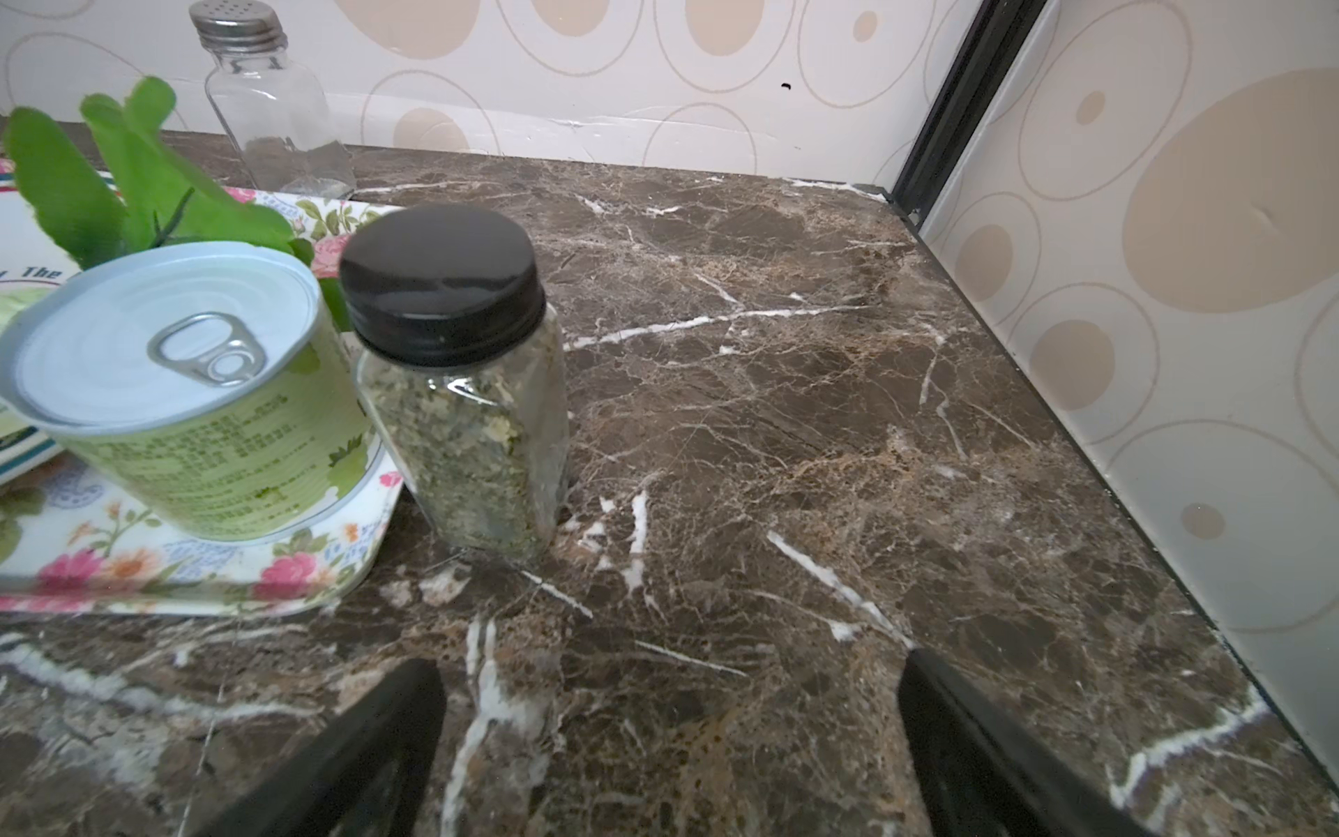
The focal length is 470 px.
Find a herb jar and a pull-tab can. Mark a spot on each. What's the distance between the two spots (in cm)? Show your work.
Herb jar: pixel (457, 370), depth ~ 10.4 cm
Pull-tab can: pixel (178, 364), depth ~ 12.9 cm
Offset across the image ~ 8.8 cm
Depth offset = 12.9 - 10.4 = 2.5 cm
Distance = sqrt(offset across the image**2 + depth offset**2) = sqrt(8.8**2 + 2.5**2) = 9.1 cm
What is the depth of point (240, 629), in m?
0.148
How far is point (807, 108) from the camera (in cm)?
39.5
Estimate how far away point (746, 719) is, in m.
0.150
